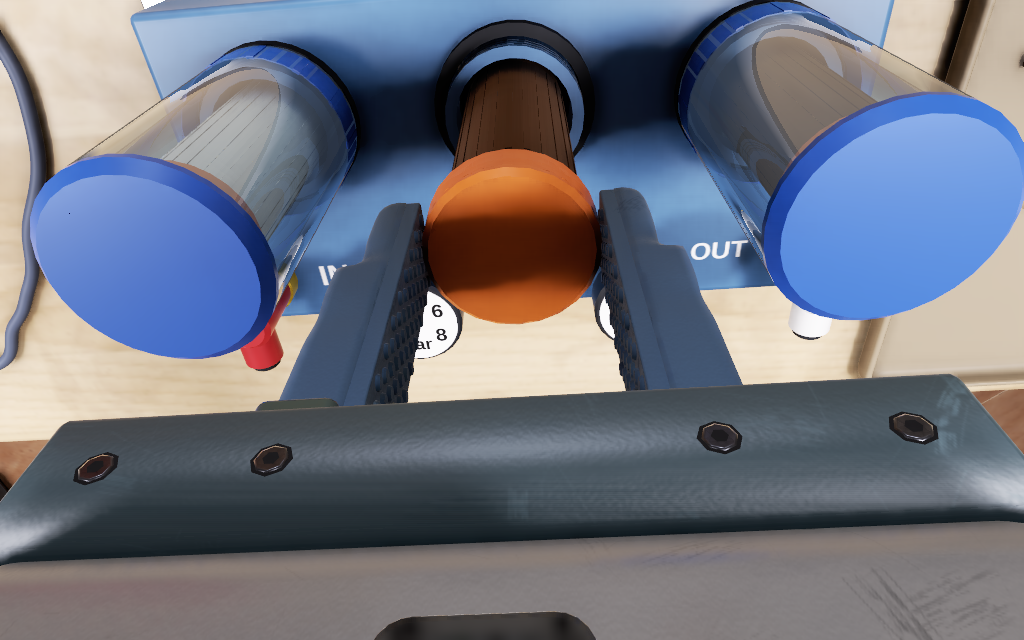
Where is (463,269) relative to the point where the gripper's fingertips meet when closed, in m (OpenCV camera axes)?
(-0.012, 0.010, -0.007)

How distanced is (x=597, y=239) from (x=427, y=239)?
0.130ft

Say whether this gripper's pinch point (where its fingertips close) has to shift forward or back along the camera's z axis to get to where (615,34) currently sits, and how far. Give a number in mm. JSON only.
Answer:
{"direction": "forward", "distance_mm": 68}

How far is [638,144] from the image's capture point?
0.833 ft

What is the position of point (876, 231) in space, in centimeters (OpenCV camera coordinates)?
(8.6, -2.1, 15.2)

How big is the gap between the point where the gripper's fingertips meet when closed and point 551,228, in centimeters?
1.7

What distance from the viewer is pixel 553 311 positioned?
16.2 cm

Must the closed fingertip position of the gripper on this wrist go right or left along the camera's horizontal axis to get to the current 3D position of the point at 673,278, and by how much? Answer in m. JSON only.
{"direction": "right", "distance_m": 0.030}

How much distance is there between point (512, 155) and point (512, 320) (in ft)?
0.14

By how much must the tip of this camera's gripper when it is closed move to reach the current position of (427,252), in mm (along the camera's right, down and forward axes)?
(-20, 6, -10)

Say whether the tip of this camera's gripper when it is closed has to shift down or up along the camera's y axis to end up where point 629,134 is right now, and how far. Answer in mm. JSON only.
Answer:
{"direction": "up", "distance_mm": 50}

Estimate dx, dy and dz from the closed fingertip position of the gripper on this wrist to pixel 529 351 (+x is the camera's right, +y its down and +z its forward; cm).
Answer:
(1.0, 4.0, 19.9)

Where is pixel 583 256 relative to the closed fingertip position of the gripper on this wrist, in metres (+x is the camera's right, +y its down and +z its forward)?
(0.017, 0.007, -0.009)

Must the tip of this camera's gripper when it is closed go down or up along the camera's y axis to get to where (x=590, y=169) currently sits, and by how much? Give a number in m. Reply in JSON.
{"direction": "up", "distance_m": 0.038}

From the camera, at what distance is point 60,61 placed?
0.27 metres

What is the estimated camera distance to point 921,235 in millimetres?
152

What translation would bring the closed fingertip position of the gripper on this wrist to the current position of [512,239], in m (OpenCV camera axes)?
(0.000, 0.004, -0.012)

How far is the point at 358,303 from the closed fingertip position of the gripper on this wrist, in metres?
0.05

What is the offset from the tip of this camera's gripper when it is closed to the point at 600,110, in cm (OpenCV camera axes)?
(3.4, -5.8, 8.4)

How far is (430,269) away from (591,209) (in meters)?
0.04
